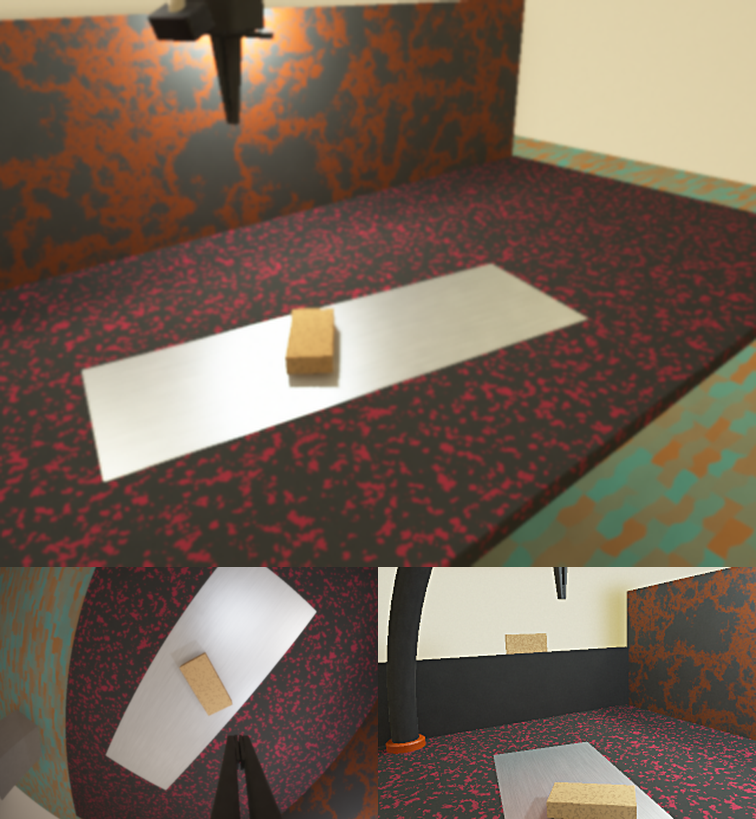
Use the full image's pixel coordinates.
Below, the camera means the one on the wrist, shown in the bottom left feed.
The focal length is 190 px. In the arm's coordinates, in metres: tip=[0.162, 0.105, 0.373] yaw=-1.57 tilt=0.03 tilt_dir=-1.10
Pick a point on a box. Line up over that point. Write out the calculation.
Box: pixel (206, 683)
Going straight down, the gripper lands at: (223, 652)
Offset right in the image: about -0.036 m
Offset up in the image: about -0.064 m
Image right, in the arm's axes = (cos(yaw), sin(yaw)) = (cos(-1.57), sin(-1.57)) = (0.001, -1.000)
Image up, in the arm's axes = (-sin(yaw), cos(yaw)) = (1.000, 0.001)
Move = offset right * image right + offset up * image up = -0.036 * (0.001, -1.000) + (-0.064) * (1.000, 0.001) = (-0.064, 0.036) m
Target = tip + move = (0.162, 0.105) + (-0.064, 0.036) = (0.098, 0.141) m
Distance to move = sqrt((-0.064)^2 + 0.036^2) = 0.073 m
Lined up to begin with (within 0.02 m)? 0.073 >= 0.02, so no
